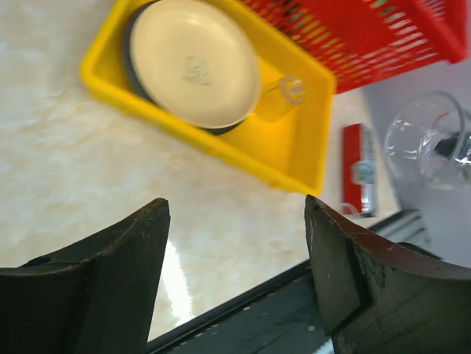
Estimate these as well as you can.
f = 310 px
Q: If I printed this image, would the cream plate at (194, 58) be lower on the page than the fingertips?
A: no
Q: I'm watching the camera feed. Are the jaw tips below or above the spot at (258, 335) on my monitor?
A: above
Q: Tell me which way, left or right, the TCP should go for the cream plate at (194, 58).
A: left
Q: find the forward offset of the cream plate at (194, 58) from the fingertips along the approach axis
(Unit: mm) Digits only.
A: 335
